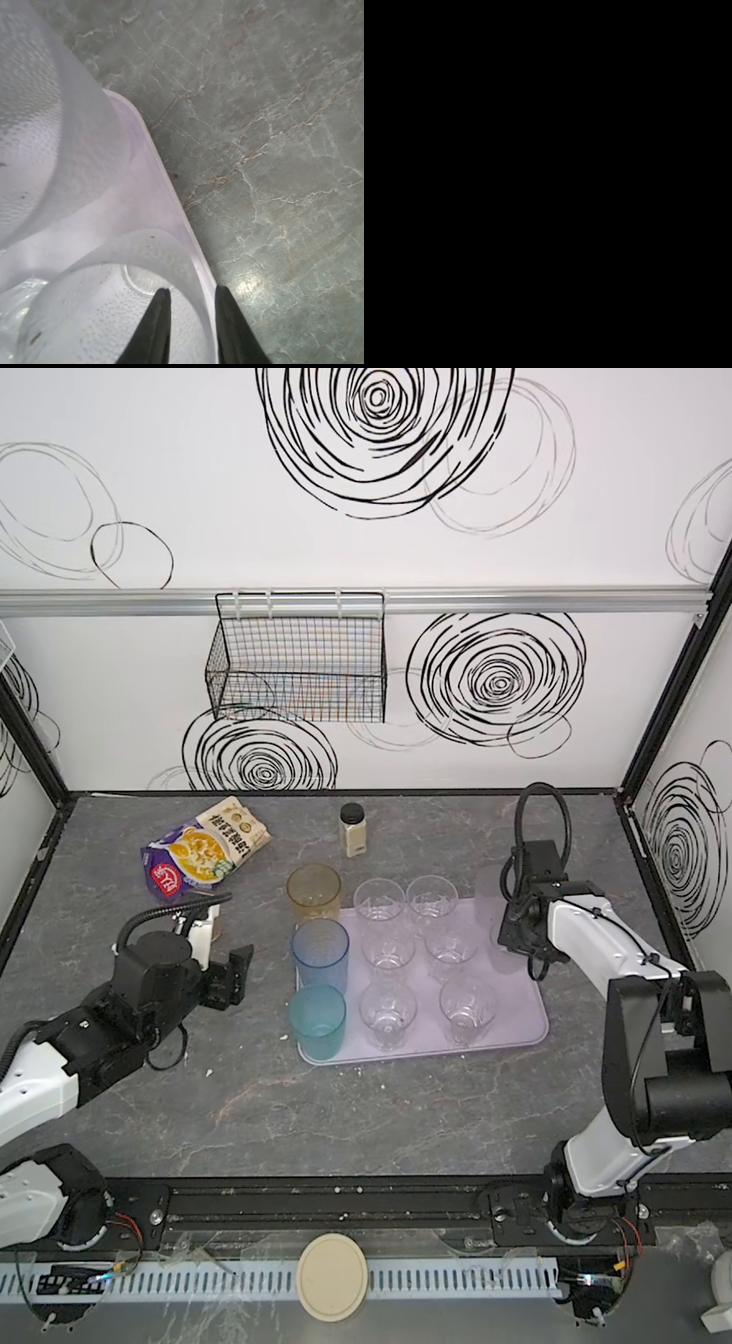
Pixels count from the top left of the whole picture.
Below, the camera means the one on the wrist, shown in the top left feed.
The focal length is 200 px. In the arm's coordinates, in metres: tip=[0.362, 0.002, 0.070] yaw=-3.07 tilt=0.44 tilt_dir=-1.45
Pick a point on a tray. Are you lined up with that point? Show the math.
Tray: at (156, 176)
Where the gripper would land: (191, 250)
Error right in the picture ≈ -0.024 m
Error up in the picture ≈ 0.052 m
Picture right, in the arm's axes = (cos(yaw), sin(yaw)) = (cos(-3.07), sin(-3.07)) = (-0.997, -0.072)
Picture up, in the arm's axes = (-sin(yaw), cos(yaw)) = (0.072, -0.997)
Move = error right × picture right + error up × picture up = -0.024 × (-0.997, -0.072) + 0.052 × (0.072, -0.997) = (0.028, -0.050) m
Target = tip + move = (0.362, 0.002) + (0.028, -0.050) = (0.390, -0.048) m
Distance to move = √(0.028² + (-0.050)²) = 0.057 m
Lined up (within 0.02 m)? 0.057 ≥ 0.02, so no
